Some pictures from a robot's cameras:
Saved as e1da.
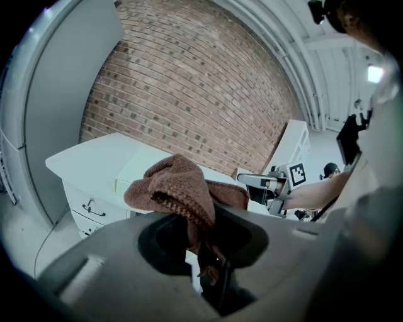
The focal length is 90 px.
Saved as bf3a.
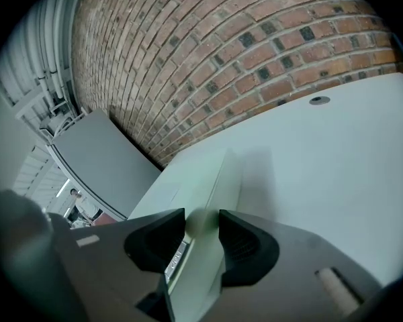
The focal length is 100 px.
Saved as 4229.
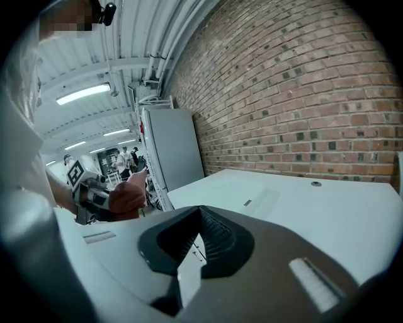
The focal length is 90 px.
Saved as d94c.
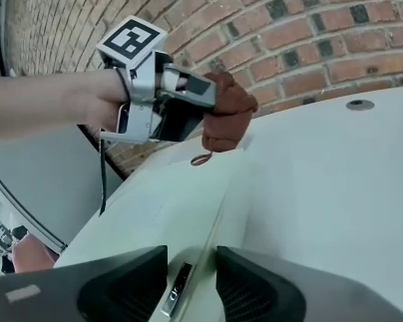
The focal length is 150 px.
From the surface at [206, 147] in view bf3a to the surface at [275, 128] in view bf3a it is 261 mm.
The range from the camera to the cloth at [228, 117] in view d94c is 205 mm.
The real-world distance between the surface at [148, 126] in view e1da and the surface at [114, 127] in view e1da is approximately 286 mm.
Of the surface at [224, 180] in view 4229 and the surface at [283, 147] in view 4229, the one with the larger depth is the surface at [224, 180] in view 4229.
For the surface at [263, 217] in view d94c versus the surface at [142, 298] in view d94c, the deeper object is the surface at [263, 217] in view d94c.
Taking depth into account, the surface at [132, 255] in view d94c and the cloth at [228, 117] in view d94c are 191 mm apart.
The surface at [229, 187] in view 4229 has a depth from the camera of 560 mm.
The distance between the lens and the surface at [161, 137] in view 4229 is 928 mm.
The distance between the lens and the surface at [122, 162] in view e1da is 371 mm.
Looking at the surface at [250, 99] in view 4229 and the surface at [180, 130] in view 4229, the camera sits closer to the surface at [250, 99] in view 4229.
